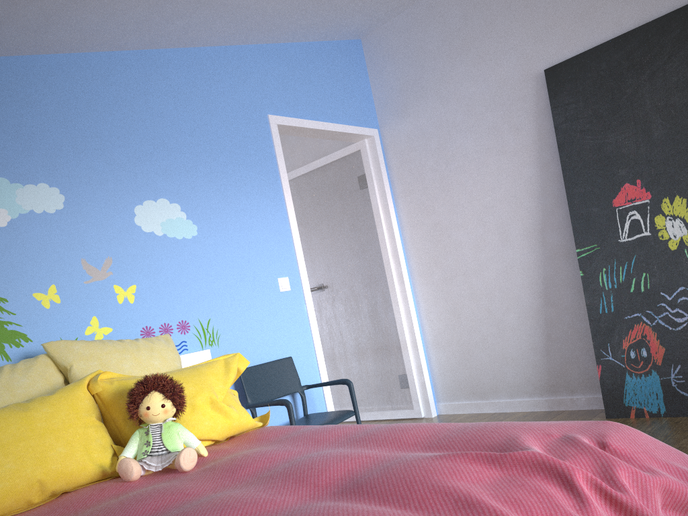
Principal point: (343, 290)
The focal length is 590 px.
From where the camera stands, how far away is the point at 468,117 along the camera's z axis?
12.8ft

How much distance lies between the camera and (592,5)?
329 centimetres

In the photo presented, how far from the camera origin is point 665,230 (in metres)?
3.03

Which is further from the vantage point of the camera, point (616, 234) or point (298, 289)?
point (298, 289)

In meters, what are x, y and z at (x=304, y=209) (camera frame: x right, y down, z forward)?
(-0.32, -0.65, 4.82)

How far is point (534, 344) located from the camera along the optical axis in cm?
374

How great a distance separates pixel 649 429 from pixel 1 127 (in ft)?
10.7

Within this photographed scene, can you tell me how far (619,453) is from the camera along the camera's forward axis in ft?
4.44

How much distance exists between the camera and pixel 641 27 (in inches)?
122

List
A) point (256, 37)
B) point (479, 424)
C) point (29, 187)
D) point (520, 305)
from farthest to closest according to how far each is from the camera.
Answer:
1. point (520, 305)
2. point (256, 37)
3. point (29, 187)
4. point (479, 424)

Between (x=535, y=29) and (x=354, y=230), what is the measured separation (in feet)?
5.95

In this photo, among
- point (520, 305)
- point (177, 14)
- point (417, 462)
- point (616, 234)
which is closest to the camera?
point (417, 462)

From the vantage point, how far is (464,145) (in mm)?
3928

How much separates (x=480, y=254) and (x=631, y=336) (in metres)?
1.11

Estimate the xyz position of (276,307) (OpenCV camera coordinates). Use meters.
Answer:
(-0.39, 0.10, 3.42)

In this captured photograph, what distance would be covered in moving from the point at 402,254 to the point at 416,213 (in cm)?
31

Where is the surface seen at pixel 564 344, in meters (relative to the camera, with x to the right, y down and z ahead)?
(1.34, 0.32, 3.61)

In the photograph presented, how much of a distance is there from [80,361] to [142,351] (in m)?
0.25

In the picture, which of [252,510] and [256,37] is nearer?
[252,510]

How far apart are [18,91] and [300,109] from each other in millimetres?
1709

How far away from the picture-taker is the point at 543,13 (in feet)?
11.4

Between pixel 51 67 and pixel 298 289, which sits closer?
pixel 51 67

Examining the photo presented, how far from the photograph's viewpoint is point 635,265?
314cm
